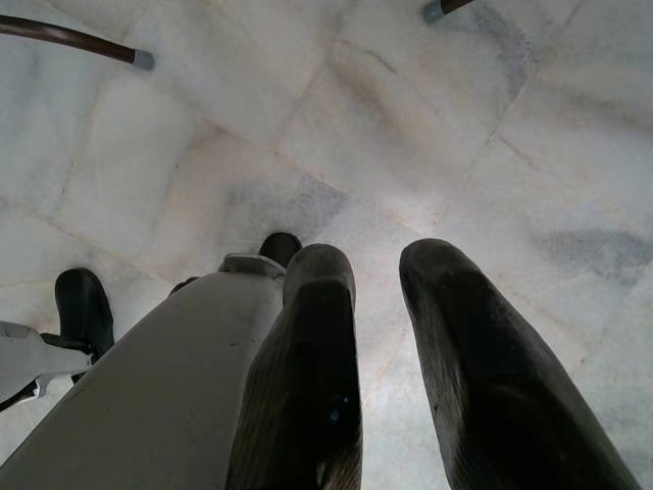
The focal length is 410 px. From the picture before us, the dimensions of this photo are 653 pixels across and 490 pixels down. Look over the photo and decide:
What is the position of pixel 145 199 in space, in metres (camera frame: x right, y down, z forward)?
(-0.274, -0.063, 0.622)

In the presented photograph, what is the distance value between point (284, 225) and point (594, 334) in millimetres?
516

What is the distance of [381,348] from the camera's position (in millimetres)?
637

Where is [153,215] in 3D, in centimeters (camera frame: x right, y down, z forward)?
(-26.2, -3.8, 62.4)

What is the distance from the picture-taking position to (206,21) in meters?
0.600

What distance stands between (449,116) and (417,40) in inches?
4.76

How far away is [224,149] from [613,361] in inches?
27.19

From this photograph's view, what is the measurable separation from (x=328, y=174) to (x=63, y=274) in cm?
42.7

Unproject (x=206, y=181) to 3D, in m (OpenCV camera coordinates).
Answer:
(-0.180, -0.090, 0.619)

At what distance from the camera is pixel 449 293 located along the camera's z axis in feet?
0.234

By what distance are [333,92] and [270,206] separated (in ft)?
0.632

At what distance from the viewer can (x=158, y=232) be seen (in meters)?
0.625

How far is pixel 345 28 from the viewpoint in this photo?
602 mm

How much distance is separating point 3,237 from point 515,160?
0.788 metres

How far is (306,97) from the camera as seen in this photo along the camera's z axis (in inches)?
24.00

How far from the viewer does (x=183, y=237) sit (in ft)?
2.051

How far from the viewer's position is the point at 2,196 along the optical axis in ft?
2.042

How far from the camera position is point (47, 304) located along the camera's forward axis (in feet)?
2.084
